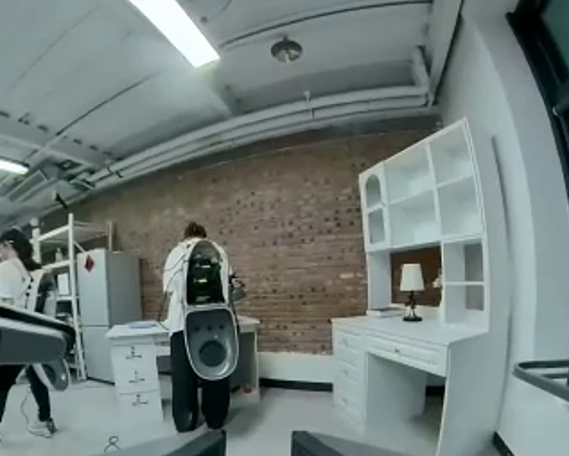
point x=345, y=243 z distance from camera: 242.2 cm
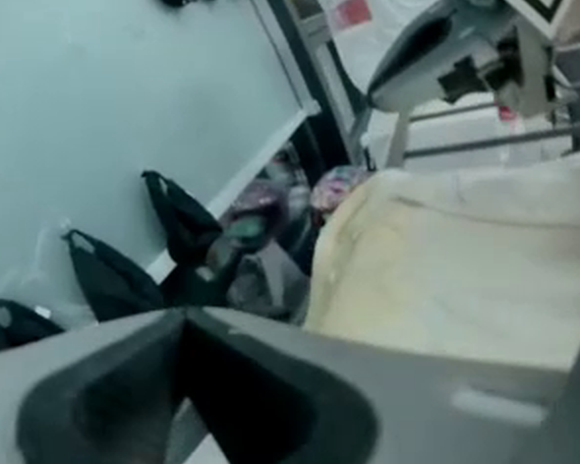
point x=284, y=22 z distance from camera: 98.2 cm
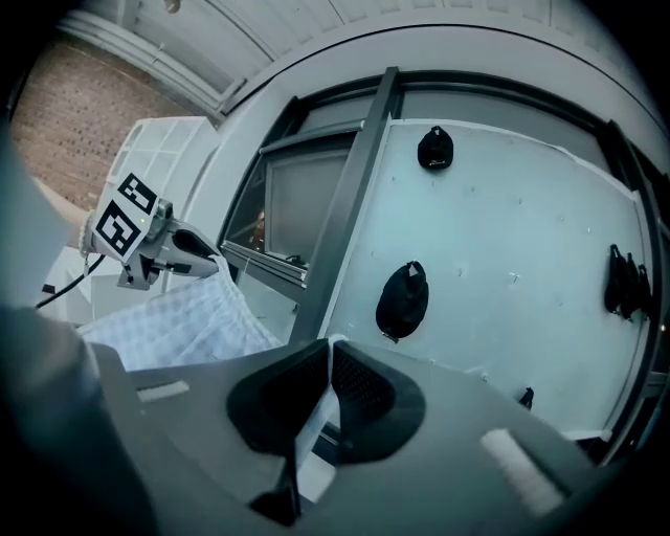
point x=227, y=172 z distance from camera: 90.8 cm
